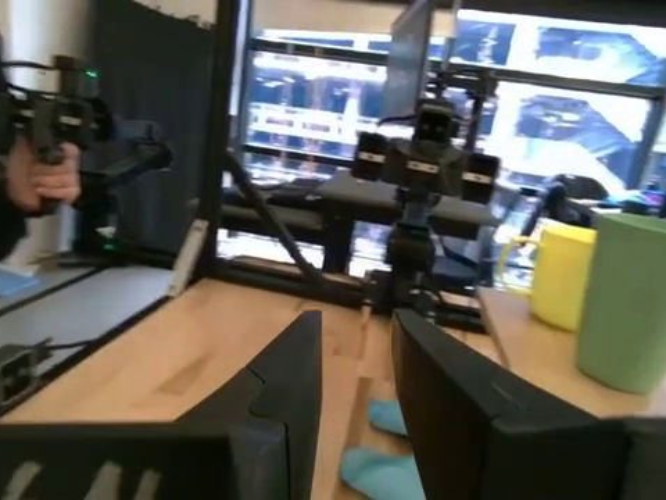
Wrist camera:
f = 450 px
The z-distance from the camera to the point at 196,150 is 2.94 metres.
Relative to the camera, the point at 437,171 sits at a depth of 0.58 metres.
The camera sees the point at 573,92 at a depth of 3.31 metres.
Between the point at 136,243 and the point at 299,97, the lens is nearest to the point at 136,243.
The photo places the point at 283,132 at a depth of 3.61 metres.
